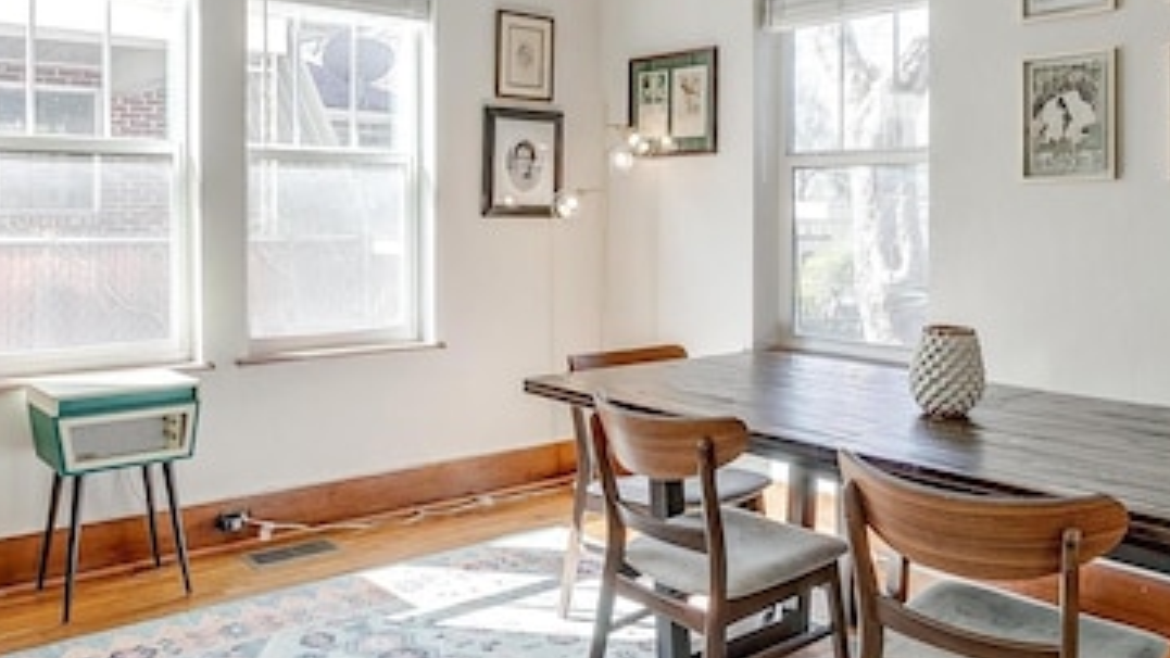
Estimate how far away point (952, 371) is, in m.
2.355
